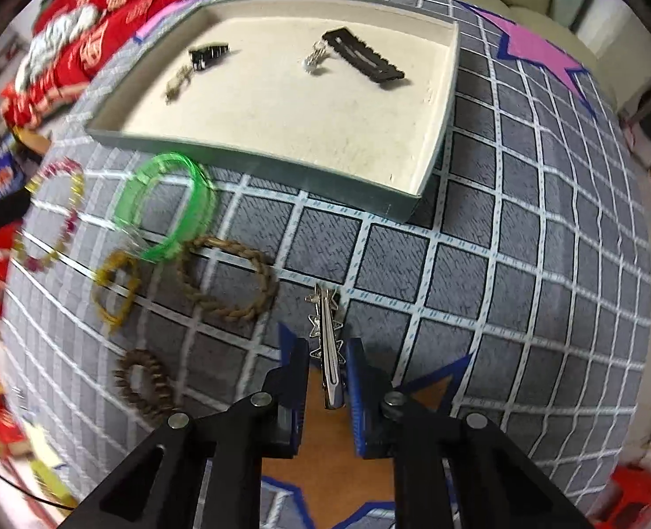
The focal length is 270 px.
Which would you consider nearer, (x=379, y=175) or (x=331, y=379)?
(x=331, y=379)

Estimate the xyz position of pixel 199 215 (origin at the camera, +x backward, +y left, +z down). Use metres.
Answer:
(-0.155, 0.078, -0.031)

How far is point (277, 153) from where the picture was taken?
0.522 ft

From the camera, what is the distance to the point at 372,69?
162mm

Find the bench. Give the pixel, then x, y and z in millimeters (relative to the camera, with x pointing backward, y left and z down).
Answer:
[531, 287], at (-134, -128, 12)

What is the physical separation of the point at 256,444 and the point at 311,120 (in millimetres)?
177

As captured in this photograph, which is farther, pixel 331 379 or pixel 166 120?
pixel 166 120

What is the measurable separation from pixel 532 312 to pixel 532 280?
2.1cm

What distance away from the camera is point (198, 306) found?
0.146 meters

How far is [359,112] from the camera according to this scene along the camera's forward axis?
161 millimetres

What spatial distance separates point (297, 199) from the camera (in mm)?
154

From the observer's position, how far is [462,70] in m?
0.170

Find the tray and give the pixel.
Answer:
(438, 124)

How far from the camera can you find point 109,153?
18.2cm

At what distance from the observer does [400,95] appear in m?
0.164

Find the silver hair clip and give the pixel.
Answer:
(327, 349)

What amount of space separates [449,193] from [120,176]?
9.91 inches

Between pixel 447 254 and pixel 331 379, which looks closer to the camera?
pixel 331 379

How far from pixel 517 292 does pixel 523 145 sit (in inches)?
4.57

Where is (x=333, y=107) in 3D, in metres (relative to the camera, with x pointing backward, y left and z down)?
(-0.163, -0.005, -0.107)
